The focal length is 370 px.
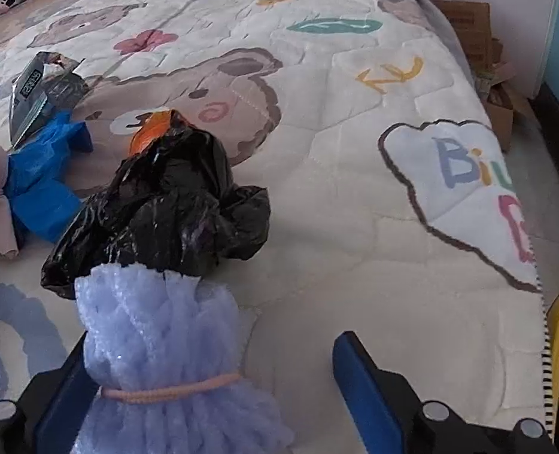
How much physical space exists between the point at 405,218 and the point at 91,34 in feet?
1.782

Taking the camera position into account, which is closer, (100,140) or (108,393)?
(108,393)

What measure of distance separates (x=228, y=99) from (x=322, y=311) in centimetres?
17.4

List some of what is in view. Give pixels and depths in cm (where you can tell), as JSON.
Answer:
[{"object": "pink band", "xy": [173, 391]}, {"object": "crumpled black bag", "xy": [171, 210], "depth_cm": 11.0}, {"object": "orange scrap", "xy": [153, 130]}]

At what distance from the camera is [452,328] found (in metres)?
0.140

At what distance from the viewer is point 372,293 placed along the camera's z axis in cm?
15.1

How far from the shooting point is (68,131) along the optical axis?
0.659 ft

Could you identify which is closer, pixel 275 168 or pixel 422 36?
pixel 275 168

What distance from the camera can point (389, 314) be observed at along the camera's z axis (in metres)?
0.145

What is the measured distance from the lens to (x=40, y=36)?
0.535 metres

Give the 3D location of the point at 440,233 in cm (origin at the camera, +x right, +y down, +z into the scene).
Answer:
(8.2, 0.3, 17.4)

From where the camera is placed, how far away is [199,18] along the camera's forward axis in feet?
1.471

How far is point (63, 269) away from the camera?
0.109 metres

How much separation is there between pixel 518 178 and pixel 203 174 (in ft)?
4.212

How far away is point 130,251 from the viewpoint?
10.7cm

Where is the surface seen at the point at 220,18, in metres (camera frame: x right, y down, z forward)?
(-0.070, -0.285, 0.438)

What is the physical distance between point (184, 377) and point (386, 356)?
81mm

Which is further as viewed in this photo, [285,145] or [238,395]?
[285,145]
